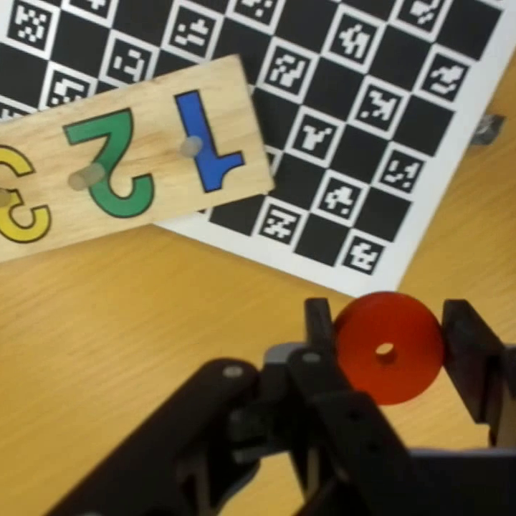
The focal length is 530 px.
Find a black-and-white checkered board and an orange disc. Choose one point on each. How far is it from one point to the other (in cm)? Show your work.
Black-and-white checkered board: at (362, 67), depth ≈ 20.9 cm
Orange disc: at (388, 328), depth ≈ 16.4 cm
Difference across the image ≈ 9.8 cm
Depth difference = 20.9 - 16.4 = 4.5 cm
Distance = sqrt(difference across the image^2 + depth difference^2) = sqrt(9.8^2 + 4.5^2) = 10.8 cm
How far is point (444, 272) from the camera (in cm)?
26.1
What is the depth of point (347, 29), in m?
0.204
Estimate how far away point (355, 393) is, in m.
0.104
